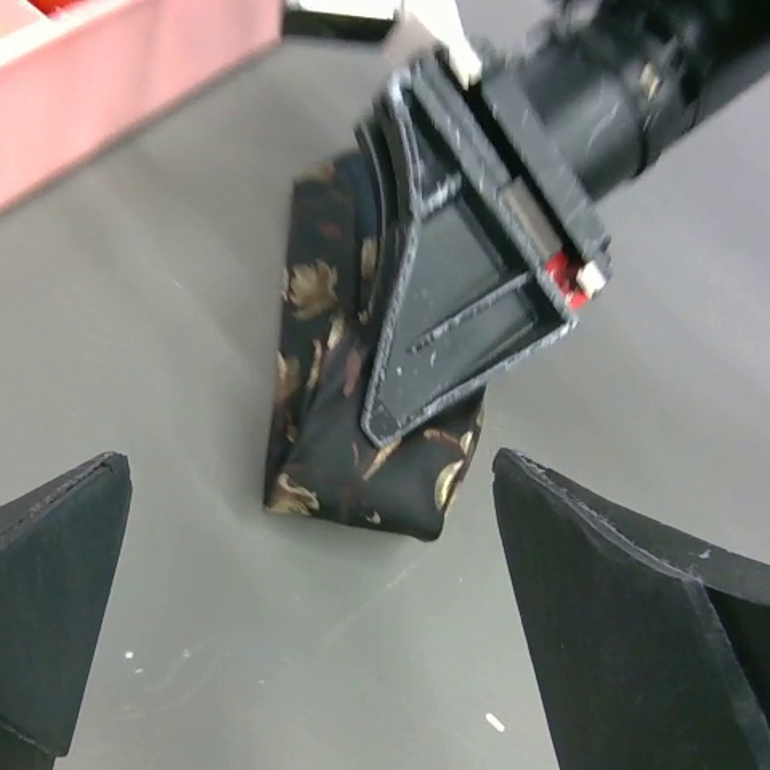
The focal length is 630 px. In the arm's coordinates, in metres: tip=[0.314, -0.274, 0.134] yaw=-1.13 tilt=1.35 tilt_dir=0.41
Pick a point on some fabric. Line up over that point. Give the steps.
Fabric: pixel (326, 472)
Spot straight below the gripper: (268, 566)
Offset right in the picture ≈ 0.016 m
Offset up in the picture ≈ 0.025 m
Picture right, in the arm's axes = (cos(yaw), sin(yaw)) = (cos(-1.13), sin(-1.13)) = (0.427, -0.904)
Picture up, in the arm's axes = (-sin(yaw), cos(yaw)) = (0.904, 0.427)
Move = offset right × picture right + offset up × picture up = 0.016 × (0.427, -0.904) + 0.025 × (0.904, 0.427) = (0.029, -0.004) m
Target = tip + move = (0.314, -0.274) + (0.029, -0.004) = (0.343, -0.278) m
Length of the move = √(0.029² + (-0.004)²) = 0.029 m
Lined up before moving (within 0.02 m)? 0.029 ≥ 0.02, so no
